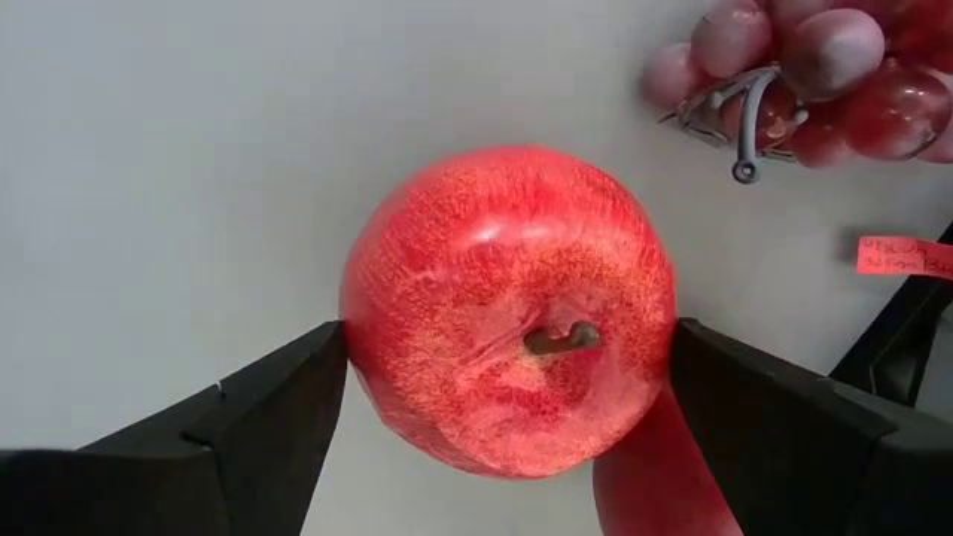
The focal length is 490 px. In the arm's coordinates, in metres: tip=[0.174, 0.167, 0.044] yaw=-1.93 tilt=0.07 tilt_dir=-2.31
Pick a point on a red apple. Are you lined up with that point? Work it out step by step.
Red apple: at (507, 304)
Spot straight below the gripper: (518, 348)
Gap right in the picture ≈ -0.006 m
Gap up in the picture ≈ 0.018 m
Picture right, in the arm's axes = (cos(yaw), sin(yaw)) = (cos(-1.93), sin(-1.93)) = (-0.352, -0.936)
Picture up, in the arm's axes = (-sin(yaw), cos(yaw)) = (0.936, -0.352)
Move = gap right × picture right + gap up × picture up = -0.006 × (-0.352, -0.936) + 0.018 × (0.936, -0.352) = (0.019, -0.001) m
Goal = tip + move = (0.174, 0.167) + (0.019, -0.001) = (0.193, 0.166) m
Distance to move = √(0.019² + (-0.001)²) = 0.019 m
Lined up (within 0.02 m)? 0.019 < 0.02, so yes
